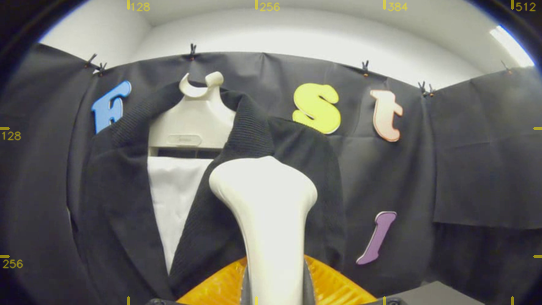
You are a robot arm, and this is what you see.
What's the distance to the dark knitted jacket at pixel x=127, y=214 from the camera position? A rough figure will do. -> 187 mm.
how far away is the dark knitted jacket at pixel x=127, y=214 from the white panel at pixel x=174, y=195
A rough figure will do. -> 69 mm.
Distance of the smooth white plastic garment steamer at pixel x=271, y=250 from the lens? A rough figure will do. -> 105 mm.
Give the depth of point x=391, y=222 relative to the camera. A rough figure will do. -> 729 mm.
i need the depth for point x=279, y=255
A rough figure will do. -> 103 mm.
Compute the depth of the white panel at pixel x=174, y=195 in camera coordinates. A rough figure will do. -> 217 mm.
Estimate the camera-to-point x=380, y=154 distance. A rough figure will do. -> 733 mm.
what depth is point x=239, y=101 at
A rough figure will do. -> 273 mm.
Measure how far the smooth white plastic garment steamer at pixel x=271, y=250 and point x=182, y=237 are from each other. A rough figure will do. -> 129 mm.
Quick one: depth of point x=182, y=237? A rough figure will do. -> 183 mm.
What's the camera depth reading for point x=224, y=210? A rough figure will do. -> 201 mm.
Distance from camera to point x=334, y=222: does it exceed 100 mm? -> Yes.
